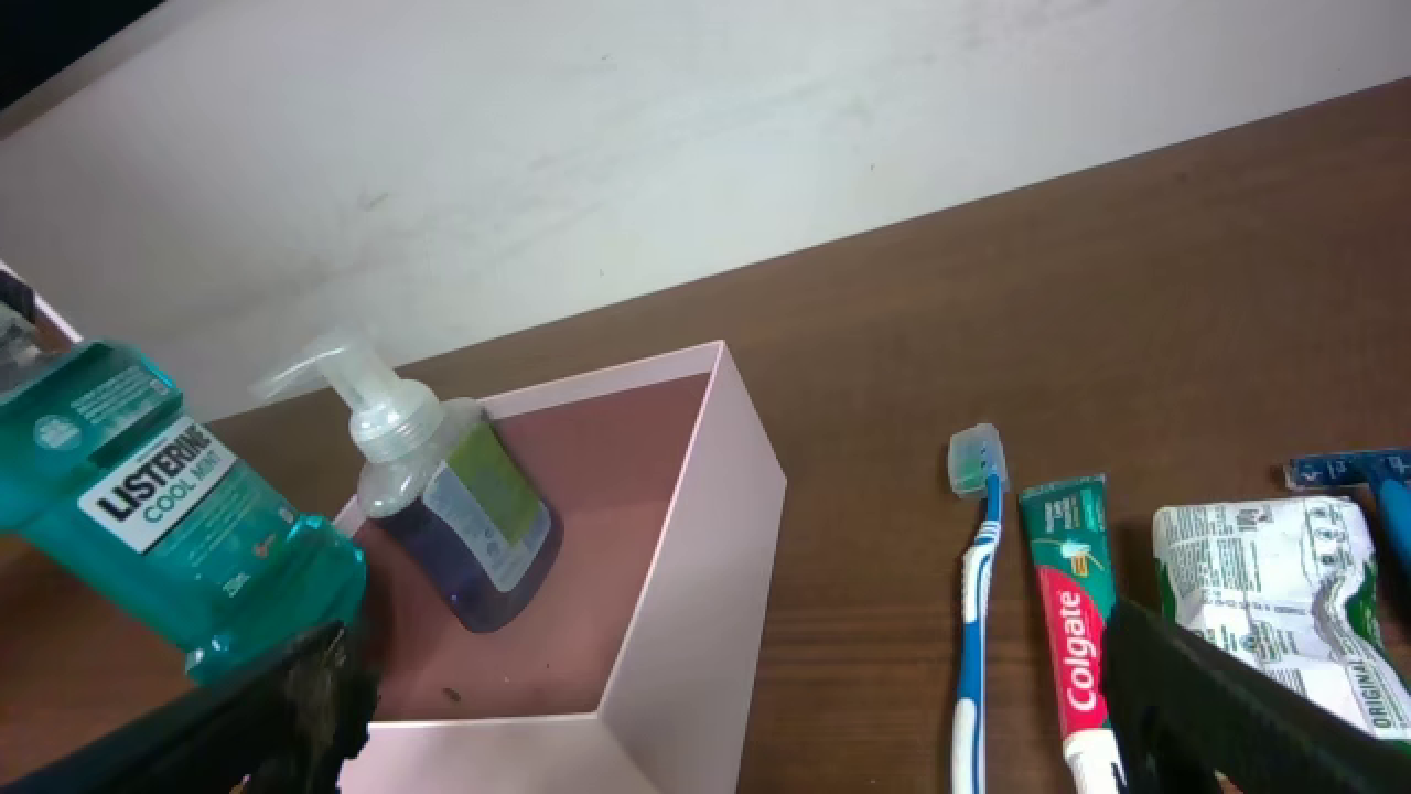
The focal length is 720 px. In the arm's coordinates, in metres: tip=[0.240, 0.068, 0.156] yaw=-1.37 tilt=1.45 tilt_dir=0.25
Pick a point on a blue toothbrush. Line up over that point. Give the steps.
Blue toothbrush: pixel (977, 470)
Where the gripper would land: below the image
Offset right in the image ≈ 0.070 m
Offset up in the image ≈ 0.192 m
Image right, in the arm's axes = (cos(yaw), sin(yaw)) = (cos(-1.37), sin(-1.37)) = (0.199, -0.980)
Image up, in the arm's axes = (-sin(yaw), cos(yaw)) = (0.980, 0.199)
Move = offset right × image right + offset up × image up = 0.070 × (0.199, -0.980) + 0.192 × (0.980, 0.199) = (0.202, -0.030) m
Goal = tip + move = (0.240, 0.068) + (0.202, -0.030) = (0.442, 0.038) m
Length of the move = √(0.202² + (-0.030)²) = 0.204 m
Lined up to begin with (within 0.02 m)? 0.204 ≥ 0.02, so no
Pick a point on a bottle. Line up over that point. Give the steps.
Bottle: pixel (448, 497)
Where the gripper would land: below the image
Offset right in the image ≈ -0.168 m
Offset up in the image ≈ 0.203 m
Image right, in the arm's axes = (cos(yaw), sin(yaw)) = (cos(-1.37), sin(-1.37)) = (0.199, -0.980)
Image up, in the arm's axes = (-sin(yaw), cos(yaw)) = (0.980, 0.199)
Move = offset right × image right + offset up × image up = -0.168 × (0.199, -0.980) + 0.203 × (0.980, 0.199) = (0.166, 0.205) m
Goal = tip + move = (0.240, 0.068) + (0.166, 0.205) = (0.406, 0.273) m
Length of the move = √(0.166² + 0.205²) = 0.264 m
Lined up to begin with (within 0.02 m)? 0.264 ≥ 0.02, so no
